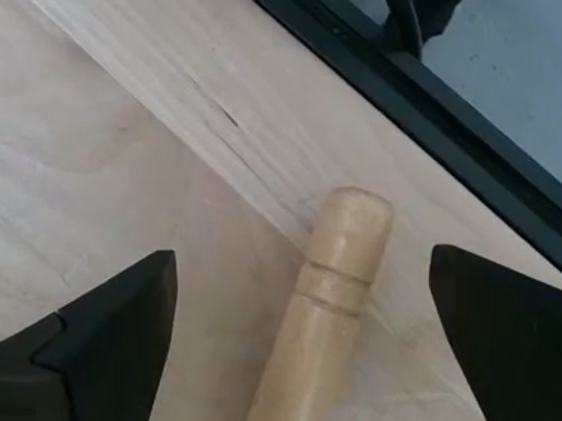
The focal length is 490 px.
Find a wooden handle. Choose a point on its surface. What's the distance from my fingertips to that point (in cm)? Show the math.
Where the fingertips would meet: at (300, 264), depth: about 11.0 cm
Wooden handle: at (319, 317), depth: about 10.8 cm
Ahead = object depth - fingertip depth = 10.8 - 11.0 = -0.2 cm
Right of the fingertips: about 0.4 cm
Down from the fingertips: about 1.2 cm
Distance = sqrt(ahead^2 + right^2 + down^2) = sqrt((-0.2)^2 + 0.4^2 + 1.2^2) = 1.3 cm
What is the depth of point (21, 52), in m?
0.130
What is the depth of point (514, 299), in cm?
7.7
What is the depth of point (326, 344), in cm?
10.7
